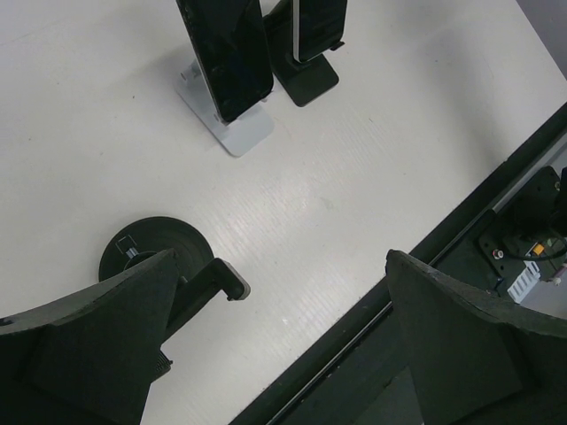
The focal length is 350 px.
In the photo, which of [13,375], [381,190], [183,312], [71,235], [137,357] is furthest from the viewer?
[381,190]

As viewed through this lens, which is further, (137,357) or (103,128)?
(103,128)

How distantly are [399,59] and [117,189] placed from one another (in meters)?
0.407

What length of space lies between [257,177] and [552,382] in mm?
363

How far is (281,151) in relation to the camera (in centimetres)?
41.7

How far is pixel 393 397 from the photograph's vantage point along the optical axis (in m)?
0.416

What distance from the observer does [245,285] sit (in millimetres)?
194

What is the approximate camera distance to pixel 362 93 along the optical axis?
461 mm

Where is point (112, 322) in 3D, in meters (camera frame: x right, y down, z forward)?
(-0.047, 0.028, 0.093)

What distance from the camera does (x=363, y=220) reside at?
1.438 feet

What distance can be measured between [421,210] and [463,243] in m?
0.079

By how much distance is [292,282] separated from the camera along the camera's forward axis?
1.316ft

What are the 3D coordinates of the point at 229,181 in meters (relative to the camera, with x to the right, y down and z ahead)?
(-0.063, -0.041, 0.393)

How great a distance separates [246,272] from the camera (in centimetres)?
38.7

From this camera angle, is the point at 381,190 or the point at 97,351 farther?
the point at 381,190

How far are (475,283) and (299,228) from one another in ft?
0.862

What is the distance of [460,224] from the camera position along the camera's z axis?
48.7cm

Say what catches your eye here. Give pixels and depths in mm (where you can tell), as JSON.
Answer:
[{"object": "empty round-based phone stand", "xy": [146, 250]}, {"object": "table", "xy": [372, 133], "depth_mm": 458}]
